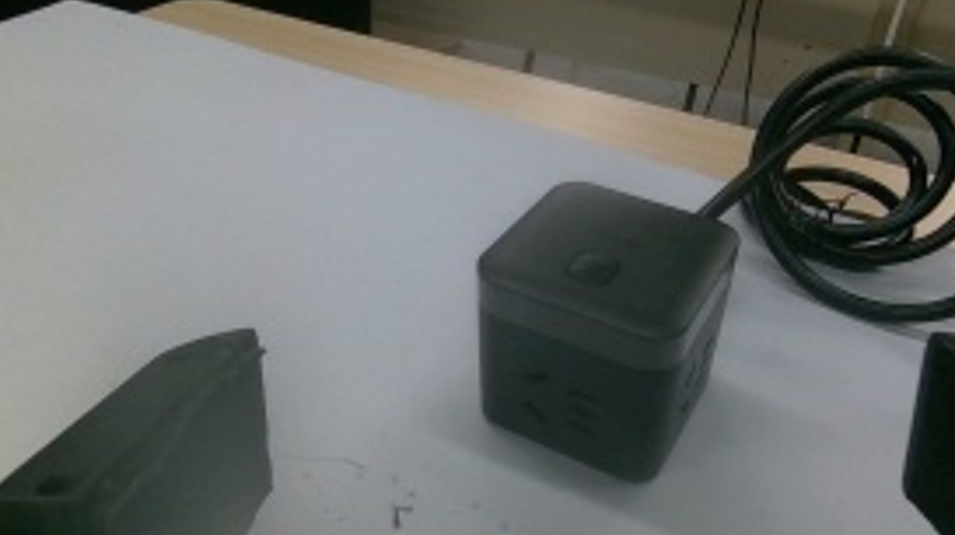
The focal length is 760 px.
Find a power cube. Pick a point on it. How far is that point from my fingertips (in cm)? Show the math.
Where the fingertips would meet: pixel (576, 361), depth ~ 11.2 cm
Power cube: pixel (606, 330), depth ~ 18.9 cm
Ahead = object depth - fingertip depth = 18.9 - 11.2 = 7.7 cm
Right of the fingertips ~ 1.4 cm
Down from the fingertips ~ -0.3 cm
Distance = sqrt(ahead**2 + right**2 + down**2) = sqrt(7.7**2 + 1.4**2 + (-0.3)**2) = 7.8 cm
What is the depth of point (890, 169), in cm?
39.8
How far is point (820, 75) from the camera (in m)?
0.28
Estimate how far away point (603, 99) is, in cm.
46.5
